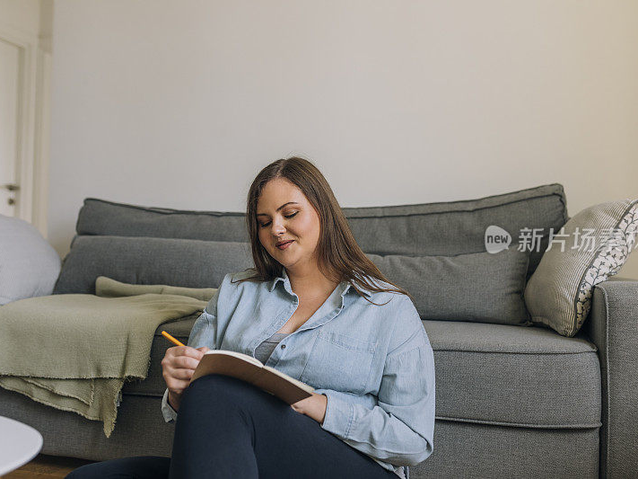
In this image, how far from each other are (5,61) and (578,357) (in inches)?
167

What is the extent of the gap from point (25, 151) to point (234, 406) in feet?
13.6

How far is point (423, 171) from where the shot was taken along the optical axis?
2.63 meters

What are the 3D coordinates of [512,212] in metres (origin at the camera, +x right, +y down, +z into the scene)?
(0.69, -0.10, 2.15)

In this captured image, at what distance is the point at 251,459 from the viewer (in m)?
0.84

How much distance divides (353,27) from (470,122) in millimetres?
688

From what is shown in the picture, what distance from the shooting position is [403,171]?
8.70 ft

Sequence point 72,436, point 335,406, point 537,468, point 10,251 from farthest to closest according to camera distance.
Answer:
point 10,251 → point 72,436 → point 537,468 → point 335,406

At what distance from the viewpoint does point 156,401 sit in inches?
67.8

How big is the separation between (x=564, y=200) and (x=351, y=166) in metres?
0.94

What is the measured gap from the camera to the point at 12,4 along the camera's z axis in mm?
4220

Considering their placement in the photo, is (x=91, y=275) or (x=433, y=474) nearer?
(x=433, y=474)

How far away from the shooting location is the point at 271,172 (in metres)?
1.23

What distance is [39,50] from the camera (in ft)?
14.8

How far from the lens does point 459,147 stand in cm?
258

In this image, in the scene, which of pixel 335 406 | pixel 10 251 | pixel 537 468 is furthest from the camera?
pixel 10 251

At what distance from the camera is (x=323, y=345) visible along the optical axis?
1.15m

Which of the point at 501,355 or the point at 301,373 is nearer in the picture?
the point at 301,373

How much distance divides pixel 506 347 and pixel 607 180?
125 cm

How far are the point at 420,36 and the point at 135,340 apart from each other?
69.7 inches

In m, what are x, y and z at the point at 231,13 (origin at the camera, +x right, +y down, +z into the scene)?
(-0.42, -1.08, 2.90)

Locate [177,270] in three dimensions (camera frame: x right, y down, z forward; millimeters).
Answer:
(-532, 114, 2279)

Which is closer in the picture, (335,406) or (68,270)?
(335,406)
